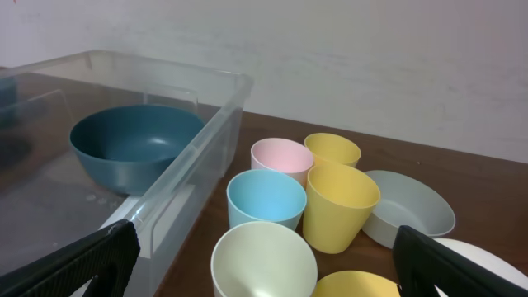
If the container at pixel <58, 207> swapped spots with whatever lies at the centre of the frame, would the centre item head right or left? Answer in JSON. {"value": "left"}
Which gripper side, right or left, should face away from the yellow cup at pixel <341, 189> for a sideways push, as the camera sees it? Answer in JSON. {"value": "left"}
